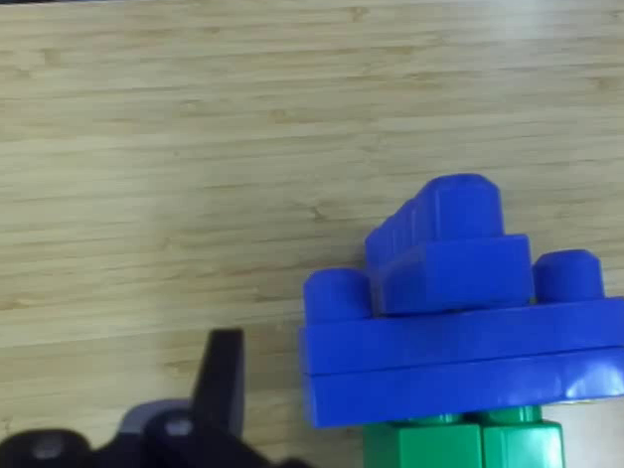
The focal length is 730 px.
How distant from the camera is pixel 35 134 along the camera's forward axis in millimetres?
333

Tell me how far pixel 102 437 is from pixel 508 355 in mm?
177

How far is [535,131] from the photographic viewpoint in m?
0.360

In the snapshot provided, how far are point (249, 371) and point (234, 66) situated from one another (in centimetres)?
14.3

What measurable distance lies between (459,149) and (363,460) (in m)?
0.154

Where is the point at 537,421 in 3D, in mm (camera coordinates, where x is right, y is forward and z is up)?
(85, 272, -71)

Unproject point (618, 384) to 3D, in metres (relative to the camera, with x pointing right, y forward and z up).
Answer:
(0.110, 0.259, -0.054)

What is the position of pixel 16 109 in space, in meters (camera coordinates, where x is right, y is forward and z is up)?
(-0.133, 0.333, 0.056)

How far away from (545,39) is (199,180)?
0.185 meters

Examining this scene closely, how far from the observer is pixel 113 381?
31.9 centimetres

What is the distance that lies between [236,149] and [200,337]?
8.9 centimetres

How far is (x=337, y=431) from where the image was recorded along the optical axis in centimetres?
32.6

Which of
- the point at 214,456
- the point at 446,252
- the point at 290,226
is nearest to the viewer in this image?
the point at 214,456

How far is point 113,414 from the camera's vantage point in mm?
317

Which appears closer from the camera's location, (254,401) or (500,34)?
(254,401)

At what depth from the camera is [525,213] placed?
35.3 centimetres

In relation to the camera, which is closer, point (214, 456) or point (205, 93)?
point (214, 456)

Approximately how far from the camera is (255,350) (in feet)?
1.079

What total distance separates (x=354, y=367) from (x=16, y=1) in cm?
26.0

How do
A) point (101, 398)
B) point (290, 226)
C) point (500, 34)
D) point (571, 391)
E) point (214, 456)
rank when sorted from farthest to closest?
point (500, 34), point (290, 226), point (101, 398), point (571, 391), point (214, 456)

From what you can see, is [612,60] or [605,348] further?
[612,60]

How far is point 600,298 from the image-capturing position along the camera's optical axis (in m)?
0.267

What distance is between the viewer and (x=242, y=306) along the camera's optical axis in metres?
0.331
